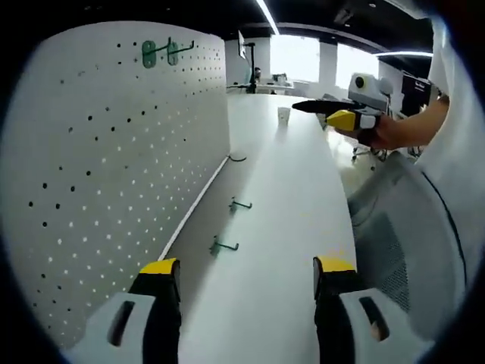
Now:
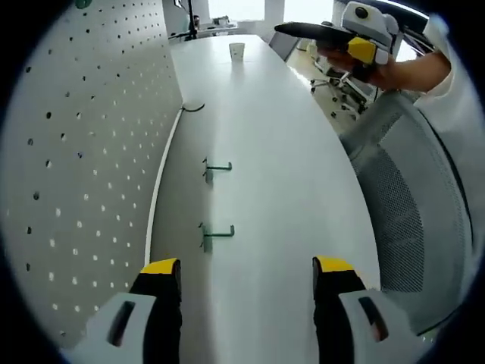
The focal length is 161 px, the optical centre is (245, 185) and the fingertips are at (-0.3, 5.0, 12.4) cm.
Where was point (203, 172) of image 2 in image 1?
[230, 204]
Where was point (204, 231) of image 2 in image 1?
[216, 240]
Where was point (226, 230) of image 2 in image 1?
[232, 245]
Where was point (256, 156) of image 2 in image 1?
[273, 202]
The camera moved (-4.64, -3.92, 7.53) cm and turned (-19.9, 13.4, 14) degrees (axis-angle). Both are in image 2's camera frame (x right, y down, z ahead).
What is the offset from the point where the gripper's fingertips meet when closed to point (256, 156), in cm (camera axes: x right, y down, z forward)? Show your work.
In image 1: (273, 202)
Lens distortion: small
With the camera's turn undone = (273, 202) rotated by (19.9, -13.4, -14) degrees = (232, 143)
Parallax in x = 232 - 256 = -24 px
Pixels from centre = 232 - 245 = -13 px
Depth = (focal length × move right - pixels from centre × move ahead) / parallax = (161 × (-4.64) - (-13) × 7.53) / (-24) = (-747.04 - (-97.89)) / (-24) = -649.15 / (-24) = 27.0 cm
Right of the camera = (x - centre x) × depth / focal length = (256 - 245) × 27.0 / 161 = 1.8 cm
Down from the camera = (y - centre y) × depth / focal length = (156 - 185) × 27.0 / 161 = -4.9 cm
Offset = (right, down, depth) - fingertips = (1.8, -4.9, 27.0) - (-0.3, 5.0, 12.4) = (2.1, -9.9, 14.6) cm
Between the fingers? no
